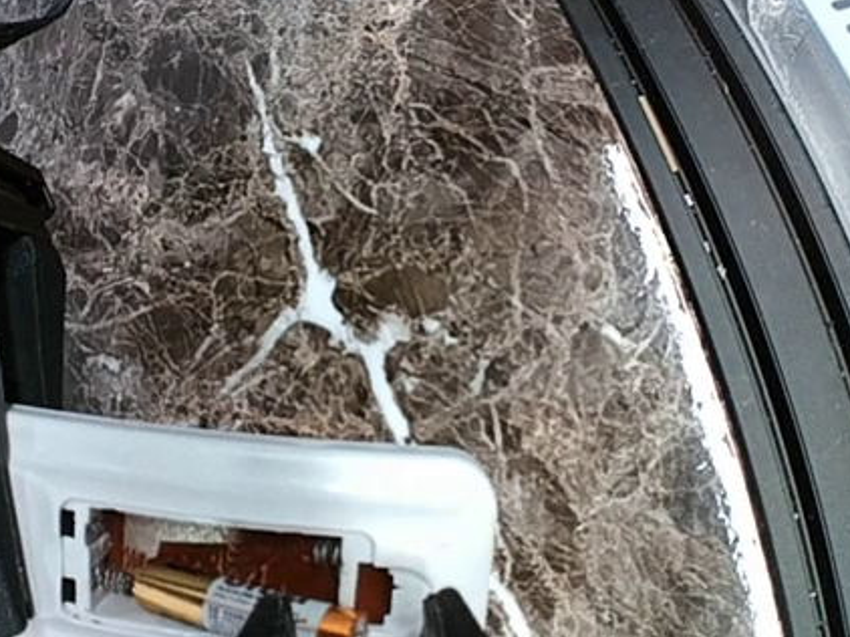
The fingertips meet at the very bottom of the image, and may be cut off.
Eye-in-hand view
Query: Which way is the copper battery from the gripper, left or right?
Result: From what I can see, left.
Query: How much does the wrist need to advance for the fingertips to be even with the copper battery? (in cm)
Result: Estimated 1.2 cm.
